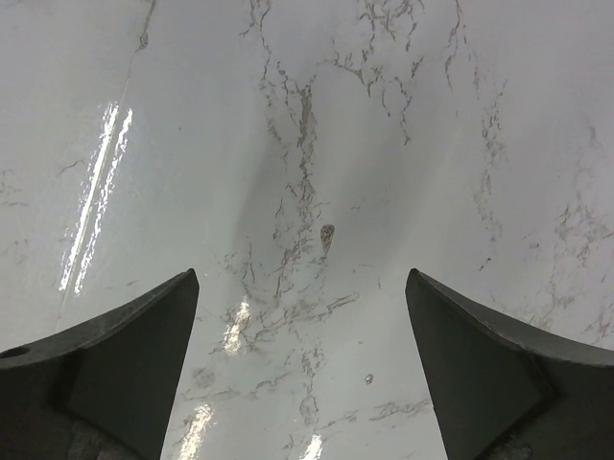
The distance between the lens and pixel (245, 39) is 163 millimeters.
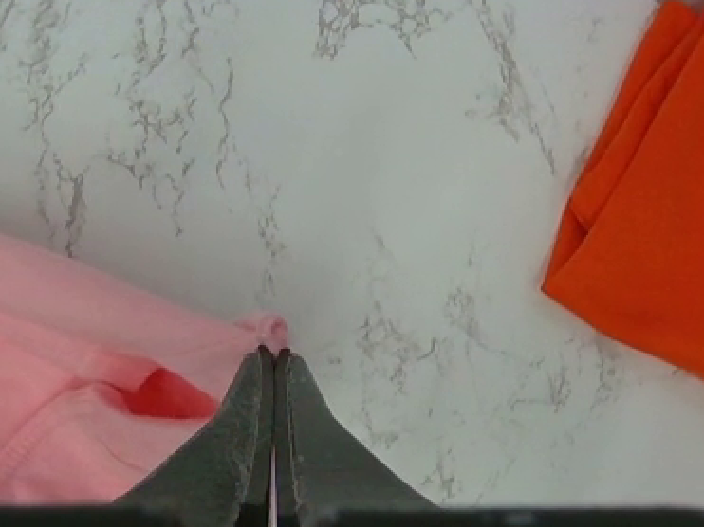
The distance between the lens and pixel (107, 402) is 311 millimeters.
